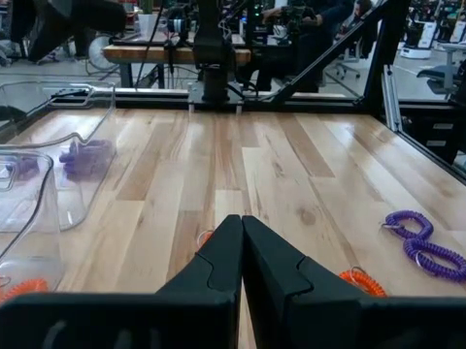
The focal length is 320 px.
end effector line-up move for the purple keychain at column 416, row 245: right 0.193 m; down 0.119 m
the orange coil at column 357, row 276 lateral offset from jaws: right 0.112 m
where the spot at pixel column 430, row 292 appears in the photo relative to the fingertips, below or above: below
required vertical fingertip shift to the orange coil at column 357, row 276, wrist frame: down 0.119 m
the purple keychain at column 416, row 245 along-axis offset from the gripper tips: 0.180 m
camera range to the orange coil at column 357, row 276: 0.274 m
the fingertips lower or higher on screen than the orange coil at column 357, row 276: higher
